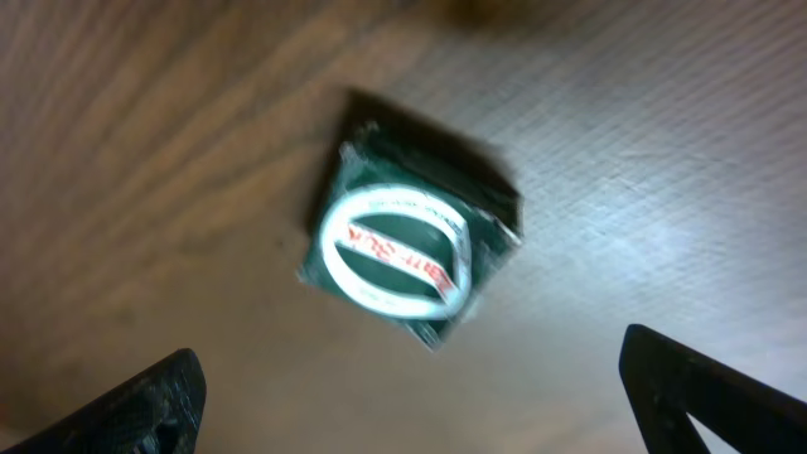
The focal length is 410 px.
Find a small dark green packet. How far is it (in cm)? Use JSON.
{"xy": [419, 232], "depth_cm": 13.3}
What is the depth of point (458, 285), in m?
0.139
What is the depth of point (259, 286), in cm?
19.7
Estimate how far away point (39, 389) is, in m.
0.288
